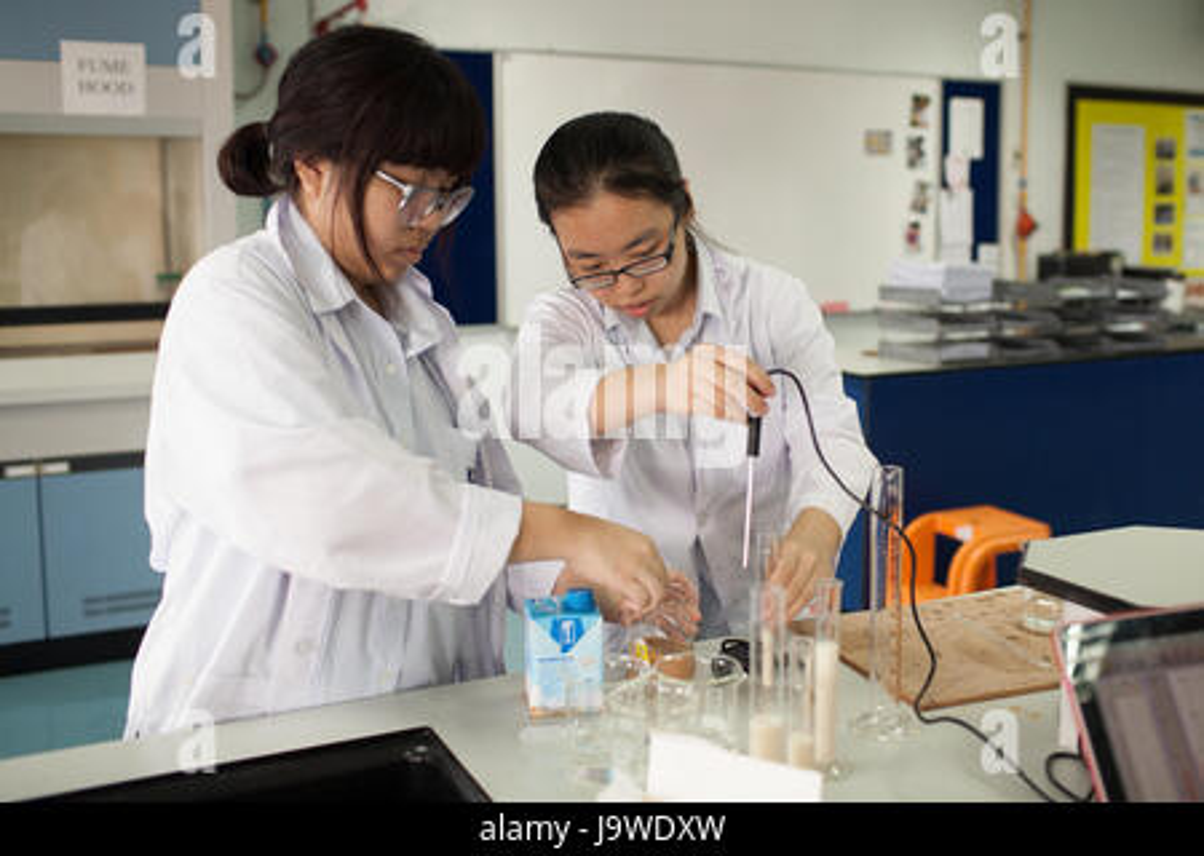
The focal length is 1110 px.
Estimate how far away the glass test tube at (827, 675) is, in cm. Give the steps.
Edge pixels: (830, 579), (825, 772)
Real size ~ 18.4 cm
Size in pixels = sqrt((830 - 825)**2 + (772 - 579)**2) = 193 px
Depth = focal length * real size / size in pixels = 1110 * 18.4 / 193 = 105.8 cm
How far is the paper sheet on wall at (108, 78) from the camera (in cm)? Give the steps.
Edge pixels: (60, 78), (146, 78)
Real size ~ 24.0 cm
Size in pixels = 146 - 60 = 86 px
Depth = focal length * real size / size in pixels = 1110 * 24.0 / 86 = 309.8 cm
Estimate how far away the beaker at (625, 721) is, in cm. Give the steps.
Edge pixels: (629, 655), (626, 776)
Real size ~ 12.4 cm
Size in pixels = sqrt((629 - 626)**2 + (776 - 655)**2) = 121 px
Depth = focal length * real size / size in pixels = 1110 * 12.4 / 121 = 113.8 cm
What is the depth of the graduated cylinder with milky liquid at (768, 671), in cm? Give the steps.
Edge pixels: (768, 581), (767, 761)
Real size ~ 17.3 cm
Size in pixels = sqrt((768 - 767)**2 + (761 - 581)**2) = 180 px
Depth = focal length * real size / size in pixels = 1110 * 17.3 / 180 = 106.7 cm
